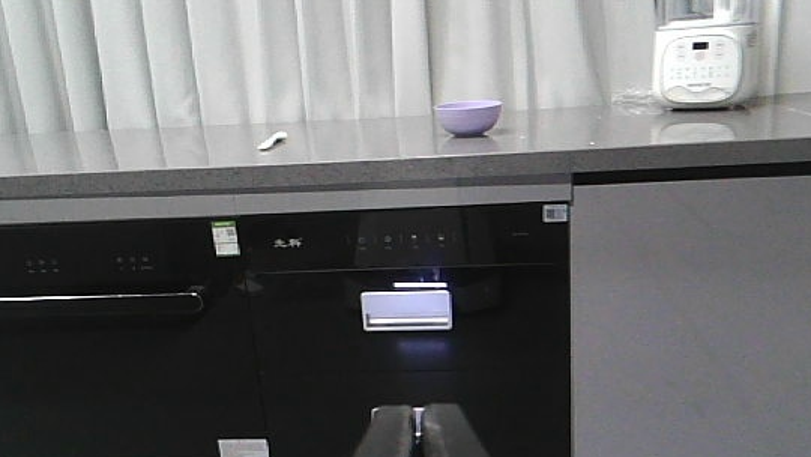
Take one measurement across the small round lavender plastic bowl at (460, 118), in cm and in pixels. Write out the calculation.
Actual size ≈ 11.5 cm
Edges: (437, 118), (497, 118)
Size in the image = 497 − 437 = 60 px
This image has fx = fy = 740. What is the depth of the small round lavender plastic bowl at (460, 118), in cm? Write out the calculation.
Depth = focal length × actual size / size in the image = 740 × 11.5 / 60 = 141.8 cm
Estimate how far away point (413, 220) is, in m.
1.252
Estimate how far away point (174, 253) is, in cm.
136.2
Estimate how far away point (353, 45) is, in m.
1.771
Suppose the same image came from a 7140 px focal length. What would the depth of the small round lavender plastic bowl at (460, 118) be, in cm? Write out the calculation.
Depth = focal length × actual size / size in the image = 7140 × 11.5 / 60 = 1368.5 cm
